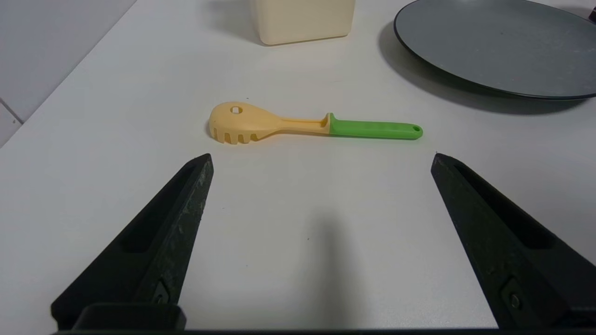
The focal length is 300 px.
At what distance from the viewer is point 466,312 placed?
0.191m

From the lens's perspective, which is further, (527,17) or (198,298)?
(527,17)

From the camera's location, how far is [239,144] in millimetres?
290

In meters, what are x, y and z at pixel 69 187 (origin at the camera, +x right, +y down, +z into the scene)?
(-0.197, 0.020, 0.260)

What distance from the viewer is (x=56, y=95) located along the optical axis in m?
0.345

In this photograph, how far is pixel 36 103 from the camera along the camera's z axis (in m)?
0.333

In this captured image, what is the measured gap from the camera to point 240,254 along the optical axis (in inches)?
8.63

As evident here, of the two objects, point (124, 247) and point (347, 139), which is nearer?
point (124, 247)

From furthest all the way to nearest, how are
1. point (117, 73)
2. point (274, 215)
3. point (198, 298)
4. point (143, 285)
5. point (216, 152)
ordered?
point (117, 73) > point (216, 152) > point (274, 215) > point (198, 298) > point (143, 285)

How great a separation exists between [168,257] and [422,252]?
18.7 centimetres

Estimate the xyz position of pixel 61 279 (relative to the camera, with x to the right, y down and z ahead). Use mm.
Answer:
(-164, 81, 209)

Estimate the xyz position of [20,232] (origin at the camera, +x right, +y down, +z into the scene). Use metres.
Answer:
(-0.215, 0.053, 0.233)

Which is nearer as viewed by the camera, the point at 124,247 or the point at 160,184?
the point at 124,247

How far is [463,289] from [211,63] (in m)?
0.360

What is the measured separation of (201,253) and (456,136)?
256 millimetres

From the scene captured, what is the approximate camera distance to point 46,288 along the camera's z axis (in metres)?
0.206

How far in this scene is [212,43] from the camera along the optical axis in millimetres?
418

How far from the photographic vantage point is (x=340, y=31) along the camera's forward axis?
416 millimetres

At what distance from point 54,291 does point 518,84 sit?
46.4cm

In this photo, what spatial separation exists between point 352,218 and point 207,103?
0.665 ft

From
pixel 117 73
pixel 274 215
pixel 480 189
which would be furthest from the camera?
pixel 117 73

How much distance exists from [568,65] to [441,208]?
0.913 feet

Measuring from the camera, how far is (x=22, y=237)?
23.0cm
